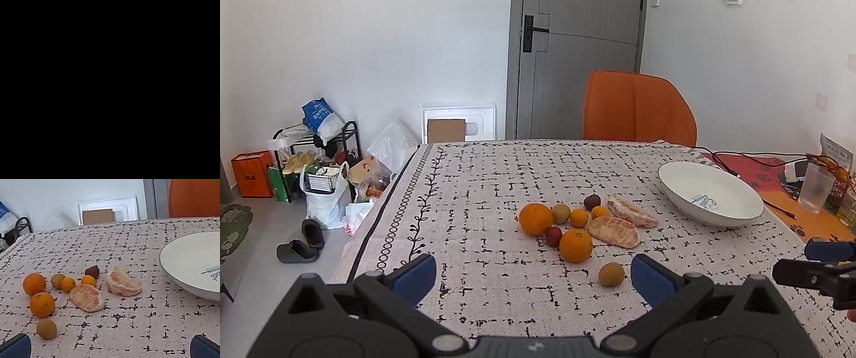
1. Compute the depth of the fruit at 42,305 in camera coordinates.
The depth is 34.7 centimetres.
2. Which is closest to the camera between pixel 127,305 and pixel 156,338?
It's pixel 156,338.
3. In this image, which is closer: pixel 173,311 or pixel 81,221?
Going with pixel 173,311.
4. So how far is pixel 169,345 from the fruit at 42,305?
I get 18.5 centimetres.
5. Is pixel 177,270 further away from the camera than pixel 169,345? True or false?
true
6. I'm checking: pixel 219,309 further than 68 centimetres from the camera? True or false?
false
